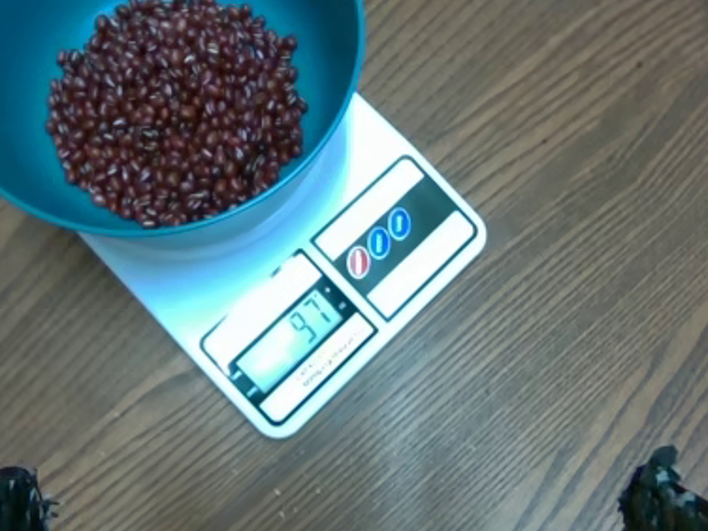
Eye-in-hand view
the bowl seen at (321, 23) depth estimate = 0.286 m
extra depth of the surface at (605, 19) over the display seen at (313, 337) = 0.073 m
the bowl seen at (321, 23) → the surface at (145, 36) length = 0.083 m
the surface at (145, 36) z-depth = 0.290 m
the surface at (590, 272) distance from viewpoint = 0.328 m
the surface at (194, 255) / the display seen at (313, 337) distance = 0.070 m
